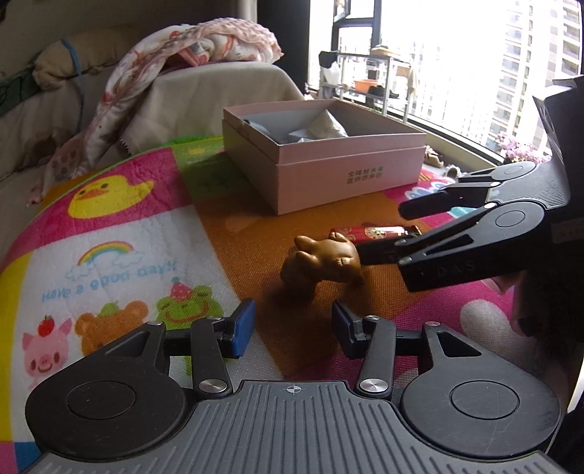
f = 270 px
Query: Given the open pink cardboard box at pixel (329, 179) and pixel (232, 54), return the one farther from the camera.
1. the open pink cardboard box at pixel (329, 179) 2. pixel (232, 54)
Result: 2
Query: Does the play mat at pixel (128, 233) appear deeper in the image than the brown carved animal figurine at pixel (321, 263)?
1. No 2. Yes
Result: 2
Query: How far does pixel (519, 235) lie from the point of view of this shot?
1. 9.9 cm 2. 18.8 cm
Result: 1
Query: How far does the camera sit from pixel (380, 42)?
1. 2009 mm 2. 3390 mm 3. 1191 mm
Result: 1
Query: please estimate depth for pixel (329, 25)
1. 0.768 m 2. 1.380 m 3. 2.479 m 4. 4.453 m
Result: 3
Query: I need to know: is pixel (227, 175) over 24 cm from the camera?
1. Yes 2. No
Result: 1
